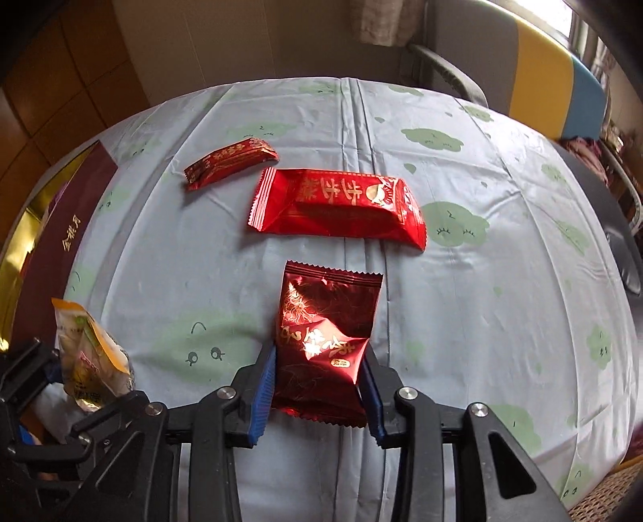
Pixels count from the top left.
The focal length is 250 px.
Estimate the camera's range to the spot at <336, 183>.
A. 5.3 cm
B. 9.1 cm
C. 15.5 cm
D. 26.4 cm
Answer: C
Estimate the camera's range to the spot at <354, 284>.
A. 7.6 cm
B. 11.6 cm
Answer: B
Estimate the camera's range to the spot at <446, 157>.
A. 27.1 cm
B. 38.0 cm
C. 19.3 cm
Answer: C
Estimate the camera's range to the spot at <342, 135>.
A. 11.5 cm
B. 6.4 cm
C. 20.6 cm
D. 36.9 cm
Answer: C
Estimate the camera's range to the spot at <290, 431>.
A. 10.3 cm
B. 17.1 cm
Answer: A
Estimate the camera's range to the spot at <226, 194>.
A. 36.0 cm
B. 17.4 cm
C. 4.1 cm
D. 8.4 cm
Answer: B
